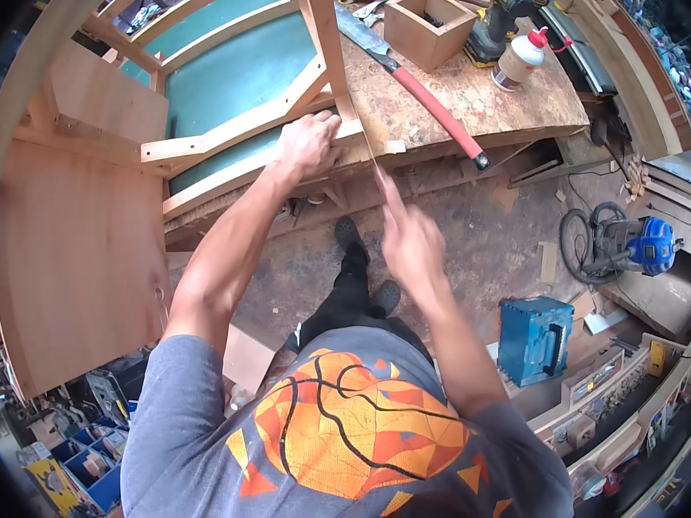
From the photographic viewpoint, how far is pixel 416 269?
13.15 inches

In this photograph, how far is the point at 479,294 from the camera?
1.273 metres

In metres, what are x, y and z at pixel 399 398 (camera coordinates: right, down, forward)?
(0.060, 0.158, 0.268)

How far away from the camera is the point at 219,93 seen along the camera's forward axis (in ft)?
1.467

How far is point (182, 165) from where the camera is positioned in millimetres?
422

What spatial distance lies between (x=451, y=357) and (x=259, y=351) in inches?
39.85

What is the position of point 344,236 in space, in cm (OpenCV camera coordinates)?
(-0.6, -10.9, 129.8)

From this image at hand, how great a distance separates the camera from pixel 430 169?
101.6 centimetres

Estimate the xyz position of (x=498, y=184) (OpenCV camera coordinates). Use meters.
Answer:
(0.816, -0.394, 1.209)

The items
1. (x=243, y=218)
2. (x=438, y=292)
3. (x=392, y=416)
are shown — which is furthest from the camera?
(x=438, y=292)

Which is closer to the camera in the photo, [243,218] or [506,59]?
[243,218]

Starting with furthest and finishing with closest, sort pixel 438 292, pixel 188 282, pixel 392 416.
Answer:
pixel 438 292
pixel 188 282
pixel 392 416

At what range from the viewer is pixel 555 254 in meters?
1.226

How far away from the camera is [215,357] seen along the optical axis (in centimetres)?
22.0

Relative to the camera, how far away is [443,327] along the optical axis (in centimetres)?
33.8

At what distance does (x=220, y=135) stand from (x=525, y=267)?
1504 millimetres

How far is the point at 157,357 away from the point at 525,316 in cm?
131.6

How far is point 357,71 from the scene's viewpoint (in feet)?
1.502

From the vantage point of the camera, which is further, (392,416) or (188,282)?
(188,282)

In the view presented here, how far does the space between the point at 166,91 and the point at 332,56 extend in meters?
0.499

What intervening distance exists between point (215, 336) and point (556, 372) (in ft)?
4.771

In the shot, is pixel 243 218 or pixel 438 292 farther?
pixel 438 292

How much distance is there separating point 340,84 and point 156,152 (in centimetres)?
33.8
